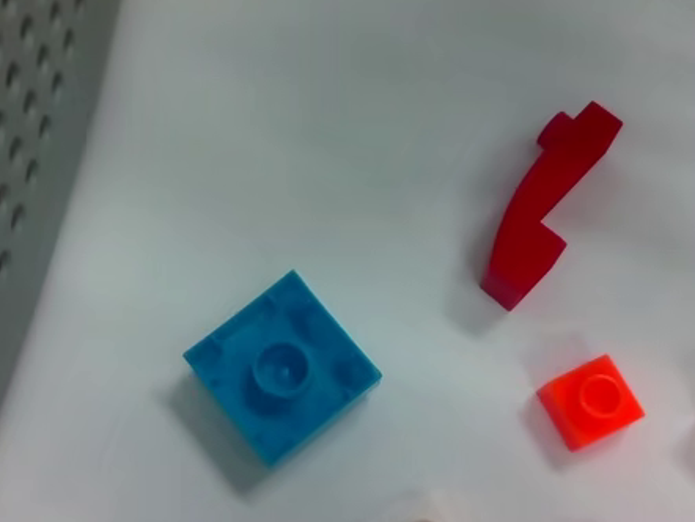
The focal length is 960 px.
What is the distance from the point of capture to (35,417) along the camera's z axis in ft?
0.701

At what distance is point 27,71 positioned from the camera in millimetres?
182

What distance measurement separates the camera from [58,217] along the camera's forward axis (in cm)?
21.4

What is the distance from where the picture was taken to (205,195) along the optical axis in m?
0.232

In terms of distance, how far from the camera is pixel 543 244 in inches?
8.48

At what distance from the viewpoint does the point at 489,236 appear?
0.230 m

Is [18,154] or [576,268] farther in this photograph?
[576,268]

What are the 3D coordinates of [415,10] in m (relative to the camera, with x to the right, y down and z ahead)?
(0.017, -0.064, 0.250)

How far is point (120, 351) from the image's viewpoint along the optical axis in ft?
0.719

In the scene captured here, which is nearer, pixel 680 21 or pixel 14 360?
pixel 14 360

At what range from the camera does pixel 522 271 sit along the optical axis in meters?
0.213

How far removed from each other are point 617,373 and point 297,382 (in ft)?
0.225

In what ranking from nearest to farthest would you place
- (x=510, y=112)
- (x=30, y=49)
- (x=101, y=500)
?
1. (x=30, y=49)
2. (x=101, y=500)
3. (x=510, y=112)

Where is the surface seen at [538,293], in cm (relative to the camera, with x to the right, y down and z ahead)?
(4.4, 0.8, 22.6)

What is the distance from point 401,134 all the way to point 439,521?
9.4 cm

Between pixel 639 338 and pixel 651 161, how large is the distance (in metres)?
0.045

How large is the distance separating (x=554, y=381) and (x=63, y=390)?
0.361 feet

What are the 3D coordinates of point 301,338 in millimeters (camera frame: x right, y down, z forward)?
(-10, 17, 213)

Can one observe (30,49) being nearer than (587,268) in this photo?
Yes

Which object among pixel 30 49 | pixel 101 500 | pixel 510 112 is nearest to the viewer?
pixel 30 49

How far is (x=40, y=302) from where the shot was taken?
22.2 cm

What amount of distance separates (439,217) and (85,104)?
8.7cm

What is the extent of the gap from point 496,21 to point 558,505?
12.0 centimetres
